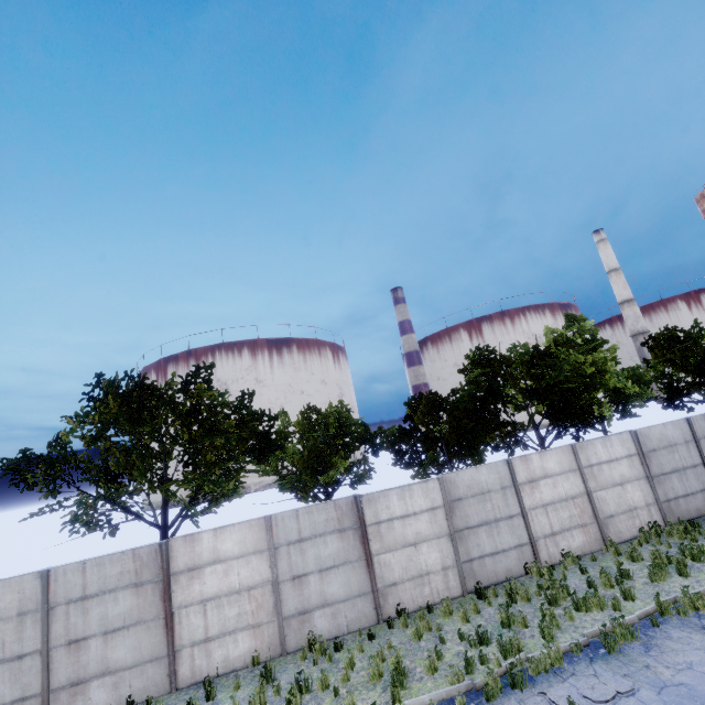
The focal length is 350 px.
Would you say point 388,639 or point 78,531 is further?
point 78,531

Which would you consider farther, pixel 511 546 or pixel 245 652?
pixel 511 546

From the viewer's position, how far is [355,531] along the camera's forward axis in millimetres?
11297

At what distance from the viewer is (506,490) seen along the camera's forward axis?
12648 millimetres

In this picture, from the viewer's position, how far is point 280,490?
17.8 meters

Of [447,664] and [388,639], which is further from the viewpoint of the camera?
[388,639]

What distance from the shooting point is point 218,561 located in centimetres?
1035

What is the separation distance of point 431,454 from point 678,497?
9.54 metres

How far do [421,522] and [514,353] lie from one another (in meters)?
11.4

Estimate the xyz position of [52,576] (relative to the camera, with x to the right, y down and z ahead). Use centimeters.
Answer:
(-800, 598, 940)

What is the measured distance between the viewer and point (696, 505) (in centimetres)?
1397

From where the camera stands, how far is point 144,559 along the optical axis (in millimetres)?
9906

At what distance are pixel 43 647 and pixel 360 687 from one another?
8124 millimetres

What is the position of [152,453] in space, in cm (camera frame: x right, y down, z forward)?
(-717, 361, 1263)

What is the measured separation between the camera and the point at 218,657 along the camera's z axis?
9.73 metres

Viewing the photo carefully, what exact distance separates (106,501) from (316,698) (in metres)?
8.51

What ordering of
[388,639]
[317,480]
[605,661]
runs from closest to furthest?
1. [605,661]
2. [388,639]
3. [317,480]

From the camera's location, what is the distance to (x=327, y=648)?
30.7 ft

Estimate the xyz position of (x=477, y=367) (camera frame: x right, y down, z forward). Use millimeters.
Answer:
(6556, 780, 18484)

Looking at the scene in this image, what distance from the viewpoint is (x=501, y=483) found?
41.7ft

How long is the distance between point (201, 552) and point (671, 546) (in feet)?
49.8

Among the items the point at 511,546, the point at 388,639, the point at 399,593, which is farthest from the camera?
the point at 511,546

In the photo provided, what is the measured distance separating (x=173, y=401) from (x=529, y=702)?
1111cm
